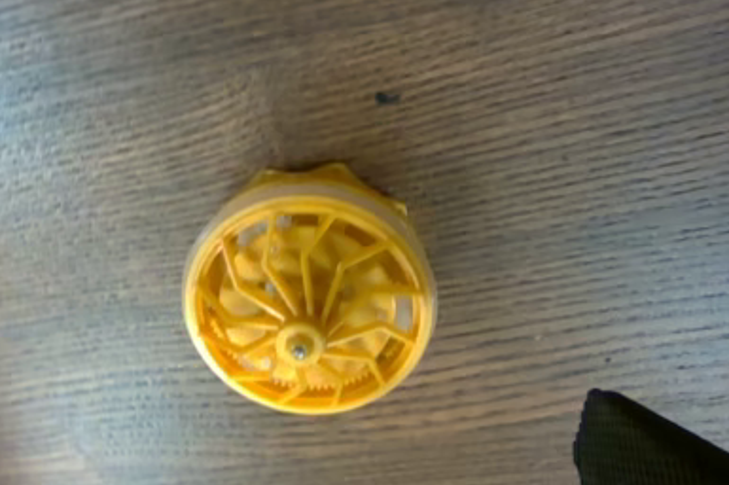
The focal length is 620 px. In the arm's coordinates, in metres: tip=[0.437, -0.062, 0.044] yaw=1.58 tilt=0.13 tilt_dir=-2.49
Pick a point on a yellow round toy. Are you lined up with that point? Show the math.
Yellow round toy: pixel (307, 279)
Going straight down, the gripper lands at: (286, 346)
Offset right in the picture: about 0.004 m
Offset up in the picture: about 0.011 m
Picture right, in the arm's axes = (cos(yaw), sin(yaw)) = (cos(1.58), sin(1.58)) = (-0.009, 1.000)
Picture up, in the arm's axes = (-sin(yaw), cos(yaw)) = (-1.000, -0.009)
Move = offset right * picture right + offset up * picture up = 0.004 * (-0.009, 1.000) + 0.011 * (-1.000, -0.009) = (-0.011, 0.004) m
Goal = tip + move = (0.437, -0.062) + (-0.011, 0.004) = (0.426, -0.058) m
Distance to move = sqrt((-0.011)^2 + 0.004^2) = 0.012 m
Lined up (within 0.02 m)? 0.012 < 0.02, so yes
